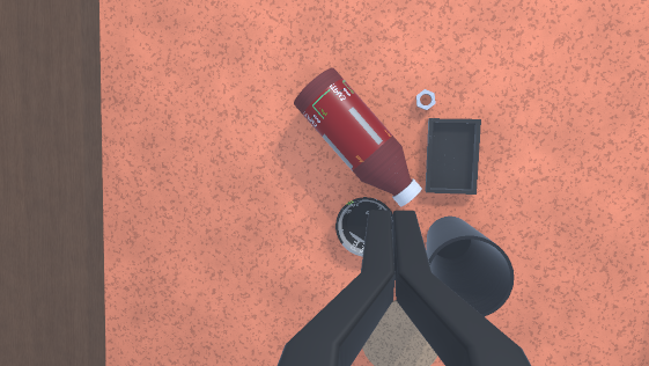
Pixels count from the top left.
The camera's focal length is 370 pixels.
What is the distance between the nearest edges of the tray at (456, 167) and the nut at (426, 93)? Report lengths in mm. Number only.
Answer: 9
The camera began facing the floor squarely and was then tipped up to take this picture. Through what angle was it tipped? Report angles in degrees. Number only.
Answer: 14
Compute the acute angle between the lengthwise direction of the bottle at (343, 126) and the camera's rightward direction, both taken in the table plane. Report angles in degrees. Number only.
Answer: 48
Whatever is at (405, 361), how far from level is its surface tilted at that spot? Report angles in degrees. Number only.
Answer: 0
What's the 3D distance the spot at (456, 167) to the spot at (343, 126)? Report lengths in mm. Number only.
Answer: 137
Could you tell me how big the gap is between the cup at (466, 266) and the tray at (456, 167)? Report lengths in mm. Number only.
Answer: 27
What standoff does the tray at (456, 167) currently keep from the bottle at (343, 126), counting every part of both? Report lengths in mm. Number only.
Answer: 11
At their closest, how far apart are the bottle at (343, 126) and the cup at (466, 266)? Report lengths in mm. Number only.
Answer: 39
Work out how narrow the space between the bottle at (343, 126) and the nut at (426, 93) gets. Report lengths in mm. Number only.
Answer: 42
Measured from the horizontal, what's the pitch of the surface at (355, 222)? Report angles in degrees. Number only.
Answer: 0
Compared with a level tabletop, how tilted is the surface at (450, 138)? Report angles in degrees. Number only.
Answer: 0
